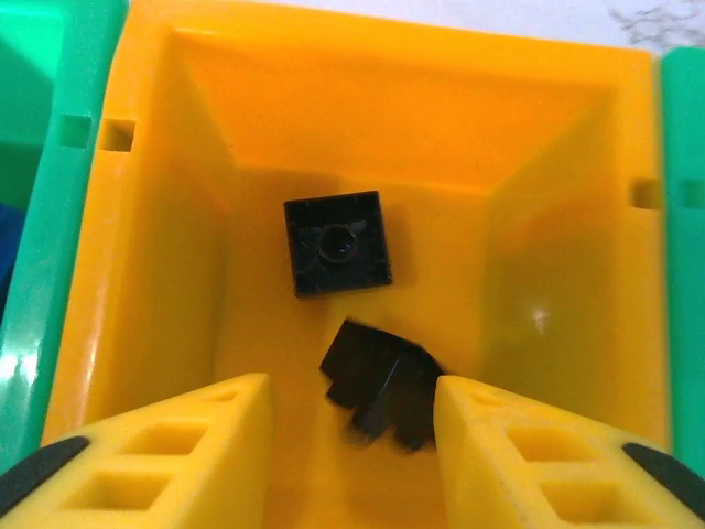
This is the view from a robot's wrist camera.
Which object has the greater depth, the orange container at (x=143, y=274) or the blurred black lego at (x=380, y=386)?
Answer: The more distant is the blurred black lego.
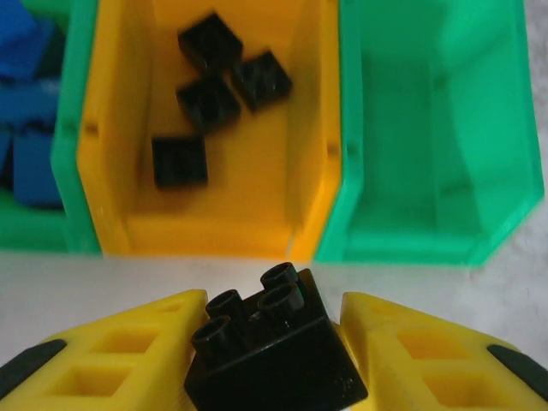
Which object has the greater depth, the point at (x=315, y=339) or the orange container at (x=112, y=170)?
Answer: The more distant is the orange container at (x=112, y=170).
